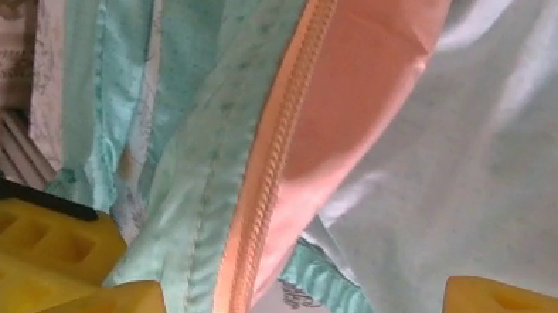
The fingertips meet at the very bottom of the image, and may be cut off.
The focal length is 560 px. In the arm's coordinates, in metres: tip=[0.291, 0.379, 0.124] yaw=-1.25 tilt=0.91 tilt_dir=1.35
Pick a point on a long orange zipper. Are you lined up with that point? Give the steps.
Long orange zipper: pixel (232, 296)
Going straight down, the gripper lands at: (555, 207)
Gap right in the image ~ -0.028 m
Gap up in the image ~ -0.008 m
Image right, in the arm's axes = (cos(yaw), sin(yaw)) = (cos(-1.25), sin(-1.25)) = (0.315, -0.949)
Image up, in the arm's axes = (-sin(yaw), cos(yaw)) = (0.949, 0.315)
Move = gap right * image right + gap up * image up = -0.028 * (0.315, -0.949) + (-0.008) * (0.949, 0.315) = (-0.016, 0.024) m
New position = tip + move = (0.291, 0.379) + (-0.016, 0.024) = (0.275, 0.403) m
Length of the move = sqrt((-0.016)**2 + 0.024**2) = 0.029 m
Lined up (within 0.02 m)? 0.029 >= 0.02, so no
